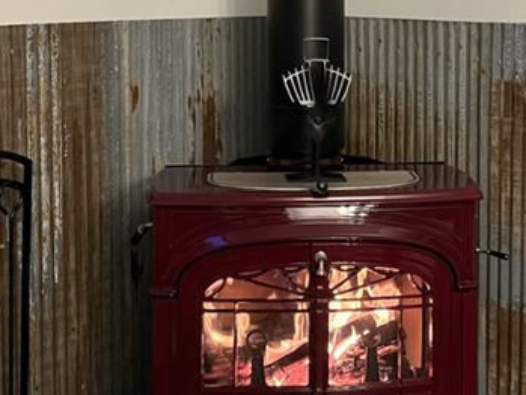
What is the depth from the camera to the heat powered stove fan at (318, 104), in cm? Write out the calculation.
Edge pixels: (316, 36), (316, 194)
Real size parallel to the image plane: about 33.9 cm
Size in the image = 194 - 36 = 158 px
Focal length: about 1370 px
Depth = focal length * real size / size in the image = 1370 * 33.9 / 158 = 293.9 cm
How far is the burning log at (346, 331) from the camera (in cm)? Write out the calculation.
Edge pixels: (267, 365), (399, 336)
Real size parallel to the image plane: about 26.5 cm
Size in the image = sqrt((399 - 267)^2 + (365 - 336)^2) = 135 px
Depth = focal length * real size / size in the image = 1370 * 26.5 / 135 = 268.9 cm
